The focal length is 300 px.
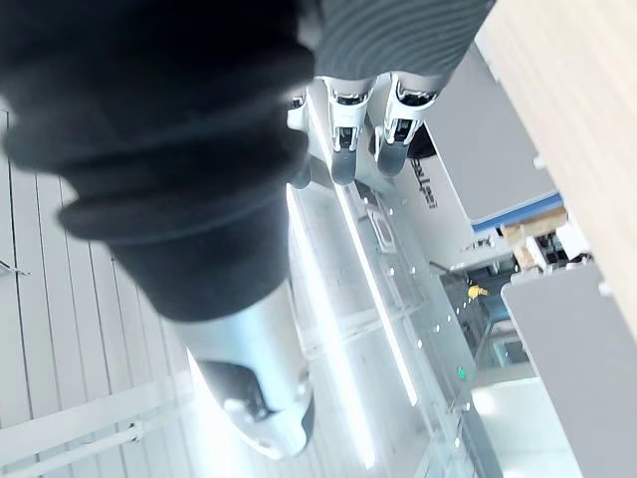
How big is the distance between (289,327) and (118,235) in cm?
3.5

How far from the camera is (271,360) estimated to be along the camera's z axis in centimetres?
6.3

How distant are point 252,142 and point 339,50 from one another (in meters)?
0.056

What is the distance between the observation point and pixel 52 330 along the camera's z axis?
5.131ft

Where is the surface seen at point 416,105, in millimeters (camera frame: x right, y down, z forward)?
(38, -51, 106)

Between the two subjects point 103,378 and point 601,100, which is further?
point 103,378

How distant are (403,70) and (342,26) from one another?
0.024m

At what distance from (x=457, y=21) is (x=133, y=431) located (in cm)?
215.7

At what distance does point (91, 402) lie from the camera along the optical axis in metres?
1.581

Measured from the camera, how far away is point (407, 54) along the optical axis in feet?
0.283

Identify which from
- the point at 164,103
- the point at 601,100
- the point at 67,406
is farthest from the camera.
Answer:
the point at 67,406

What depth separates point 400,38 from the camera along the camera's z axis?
0.265 feet

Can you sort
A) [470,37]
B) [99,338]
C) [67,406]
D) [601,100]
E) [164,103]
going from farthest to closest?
[99,338]
[67,406]
[601,100]
[470,37]
[164,103]

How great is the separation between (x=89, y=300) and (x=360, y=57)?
212.7 cm

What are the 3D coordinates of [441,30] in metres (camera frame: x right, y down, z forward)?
(0.036, -0.060, 0.082)

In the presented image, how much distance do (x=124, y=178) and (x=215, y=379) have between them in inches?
1.66

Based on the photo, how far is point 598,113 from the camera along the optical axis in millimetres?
265

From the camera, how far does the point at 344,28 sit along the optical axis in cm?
7.6

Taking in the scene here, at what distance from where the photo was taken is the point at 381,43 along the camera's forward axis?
0.081 meters

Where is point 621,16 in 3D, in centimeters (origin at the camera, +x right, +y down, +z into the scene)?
(22.2, -16.6, 20.2)

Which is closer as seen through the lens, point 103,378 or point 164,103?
point 164,103

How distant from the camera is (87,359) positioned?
5.387 feet
